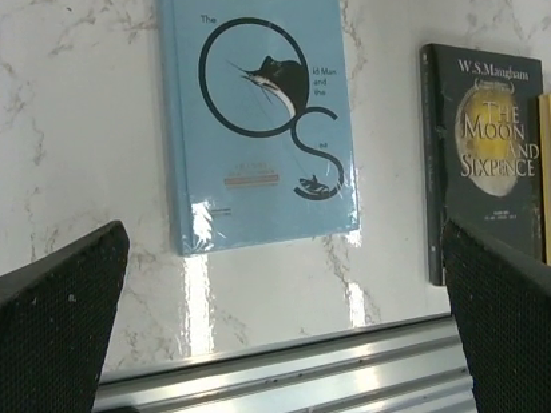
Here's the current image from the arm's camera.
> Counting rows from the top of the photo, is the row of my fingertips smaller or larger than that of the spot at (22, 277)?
Smaller.
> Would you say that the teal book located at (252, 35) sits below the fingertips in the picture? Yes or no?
No.
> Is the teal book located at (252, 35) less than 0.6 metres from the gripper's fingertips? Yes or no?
Yes.
